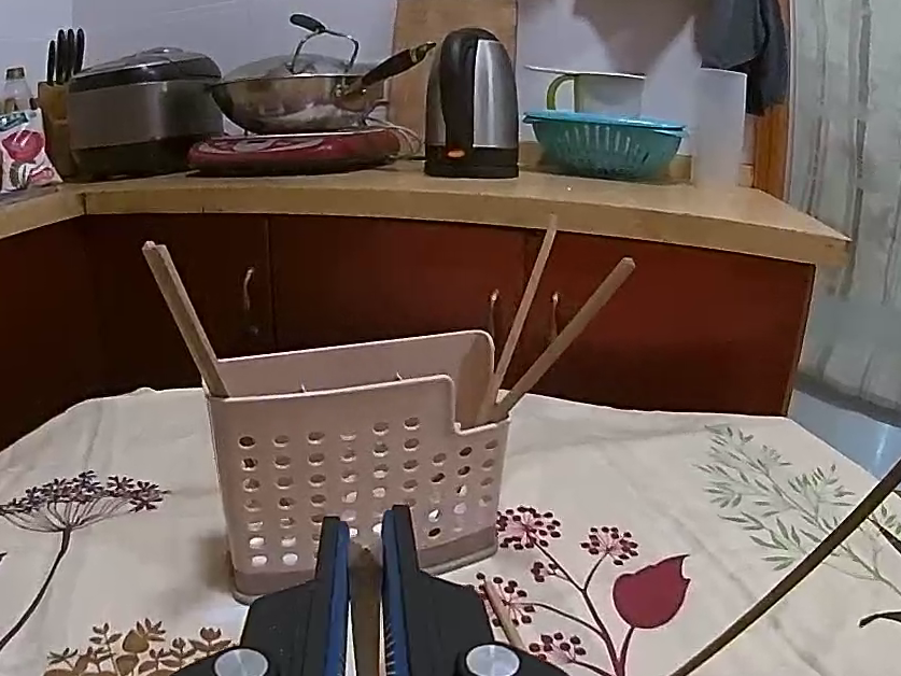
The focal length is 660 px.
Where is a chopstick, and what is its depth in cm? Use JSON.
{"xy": [156, 256], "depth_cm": 28.1}
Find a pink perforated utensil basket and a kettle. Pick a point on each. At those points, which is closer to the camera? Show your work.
Pink perforated utensil basket: at (331, 431), depth ≈ 36.2 cm
Kettle: at (474, 96), depth ≈ 88.4 cm
Depths: 36.2 < 88.4
Closer: pink perforated utensil basket
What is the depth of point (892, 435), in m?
1.357
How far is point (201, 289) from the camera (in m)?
0.990
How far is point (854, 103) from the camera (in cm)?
114.9
